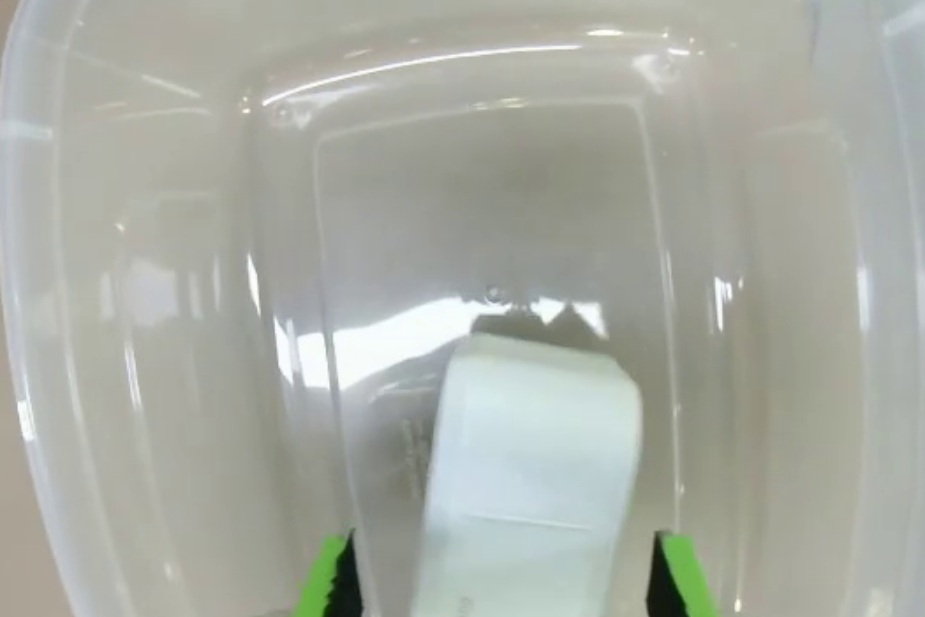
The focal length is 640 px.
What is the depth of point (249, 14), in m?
0.170
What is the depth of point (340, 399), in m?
0.222
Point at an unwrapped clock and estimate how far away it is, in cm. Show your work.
Position in the image: (520, 519)
Opposite edges: (421, 545), (611, 575)
Span in the image = sqrt((611 - 421)^2 + (575 - 545)^2) = 192 px
True span: about 4.8 cm
Distance from the camera = focal length * true span / span in the image = 640 * 4.8 / 192 = 16.0 cm
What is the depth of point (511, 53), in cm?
19.6
